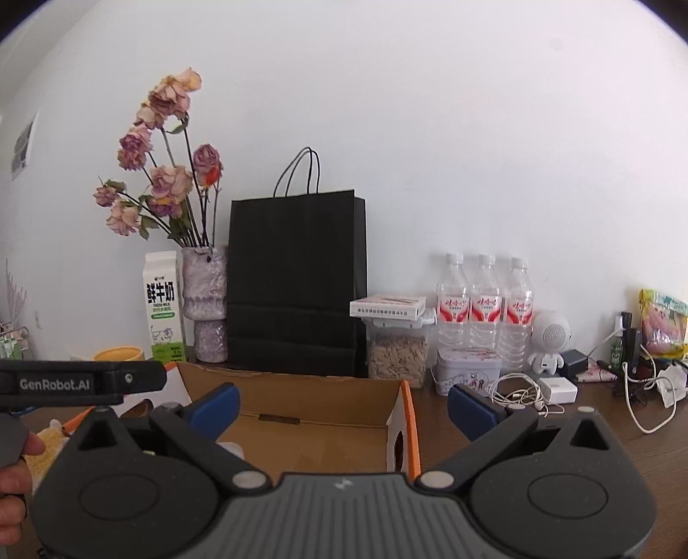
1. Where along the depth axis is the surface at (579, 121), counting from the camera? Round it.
I'd say 18 inches.
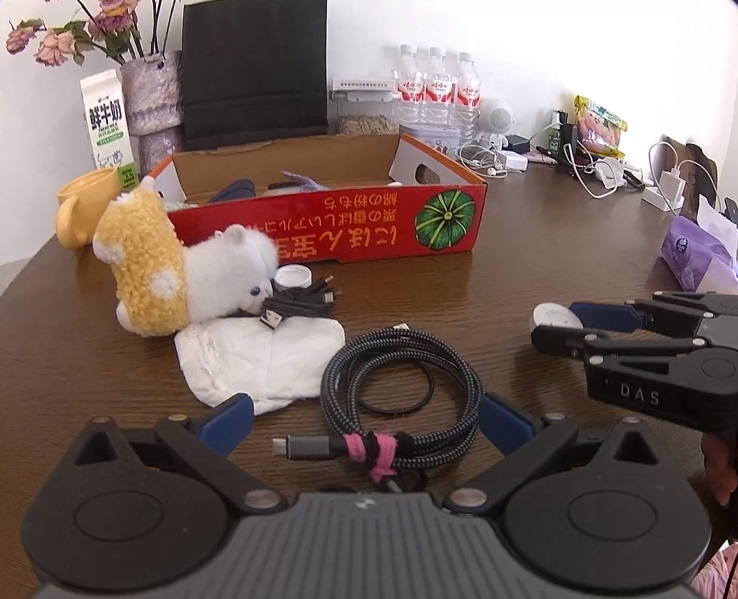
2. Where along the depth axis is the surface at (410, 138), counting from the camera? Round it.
I'd say 17 inches.
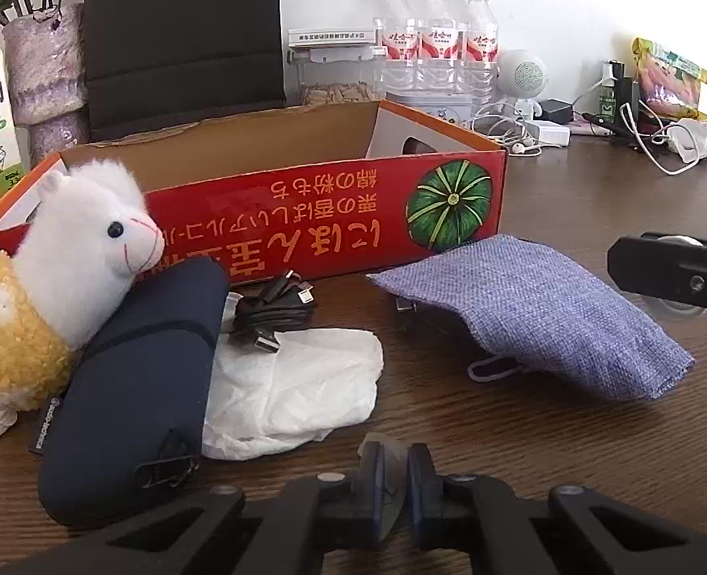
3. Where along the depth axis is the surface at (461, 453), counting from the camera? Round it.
I'd say 7 inches.
